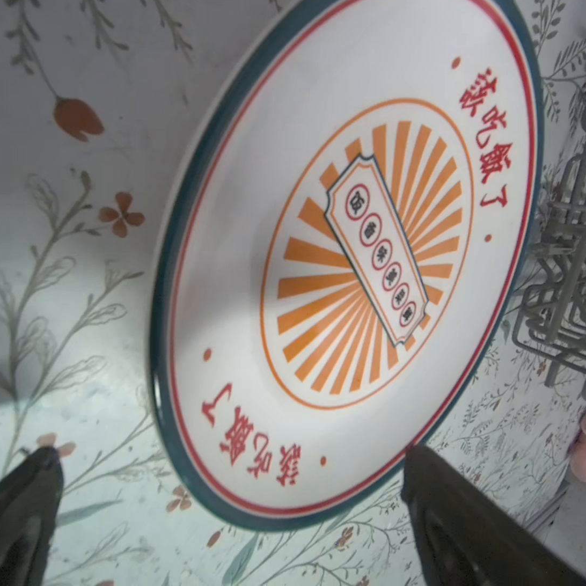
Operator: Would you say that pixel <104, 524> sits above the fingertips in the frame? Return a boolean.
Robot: false
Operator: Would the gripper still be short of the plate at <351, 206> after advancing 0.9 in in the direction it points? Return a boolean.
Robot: true
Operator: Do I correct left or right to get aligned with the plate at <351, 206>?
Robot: right
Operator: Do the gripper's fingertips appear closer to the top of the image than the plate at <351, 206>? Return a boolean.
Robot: false
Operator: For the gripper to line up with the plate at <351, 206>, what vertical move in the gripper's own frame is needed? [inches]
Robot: 1.9 in up
